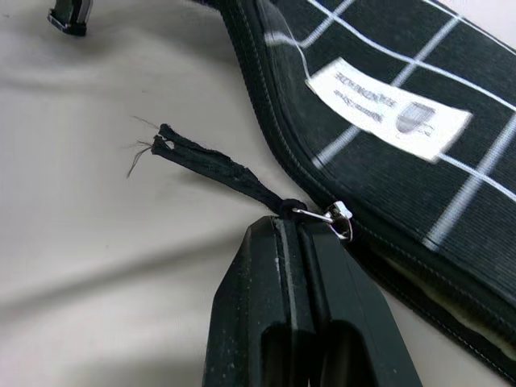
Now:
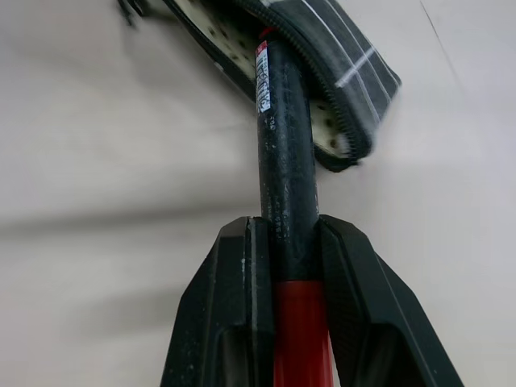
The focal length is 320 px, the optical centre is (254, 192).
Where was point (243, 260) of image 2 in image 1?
on the gripper
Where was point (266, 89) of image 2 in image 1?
moved
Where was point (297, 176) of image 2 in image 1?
moved
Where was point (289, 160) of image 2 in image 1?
moved
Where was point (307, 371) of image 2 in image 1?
moved
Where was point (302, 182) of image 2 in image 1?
moved
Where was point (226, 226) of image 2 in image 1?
on the gripper
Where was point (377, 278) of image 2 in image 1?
on the gripper
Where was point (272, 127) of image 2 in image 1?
moved
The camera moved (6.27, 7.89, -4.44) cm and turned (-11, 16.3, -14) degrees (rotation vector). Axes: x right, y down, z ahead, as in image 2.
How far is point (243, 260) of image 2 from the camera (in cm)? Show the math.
Same point in image 1: it moves with the camera, so can't triangulate
Estimated depth: about 6.8 cm
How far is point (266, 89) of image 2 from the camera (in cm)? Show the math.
Same point in image 1: it moved, so can't triangulate
Estimated depth: about 10.7 cm
